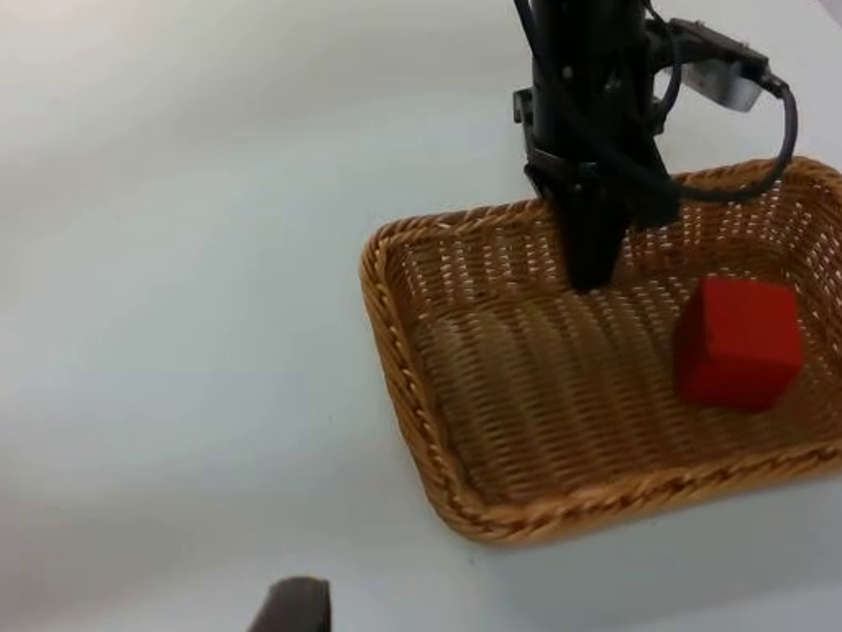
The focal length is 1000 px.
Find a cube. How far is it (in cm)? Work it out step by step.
Pixel: (736, 342)
Edge pixels: (733, 408), (745, 279)
Apparent span = sqrt((745 - 733)**2 + (408 - 279)**2) = 130 px
True span ~ 7.1 cm
Distance from the camera = focal length * true span / apparent span = 1000 * 7.1 / 130 = 54.6 cm
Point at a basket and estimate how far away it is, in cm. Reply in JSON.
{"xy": [402, 363], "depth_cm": 51.2}
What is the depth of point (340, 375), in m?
0.57
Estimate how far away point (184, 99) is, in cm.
67.3
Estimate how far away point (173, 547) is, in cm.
51.0
